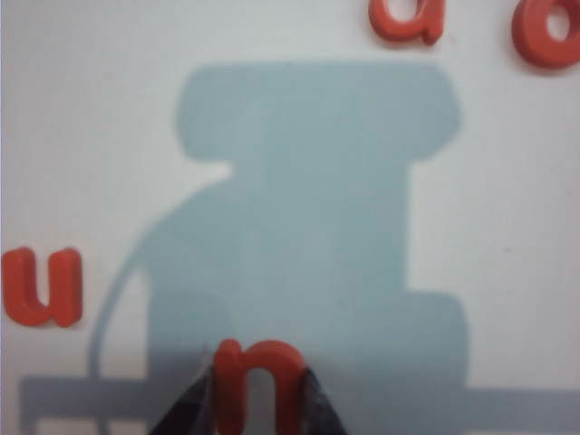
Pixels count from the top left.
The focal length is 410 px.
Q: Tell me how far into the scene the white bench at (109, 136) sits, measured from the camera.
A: Close to 12.5cm.
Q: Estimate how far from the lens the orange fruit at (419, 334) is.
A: I don't see the orange fruit anywhere in the frame.
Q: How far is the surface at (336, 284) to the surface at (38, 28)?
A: I get 11.9cm.
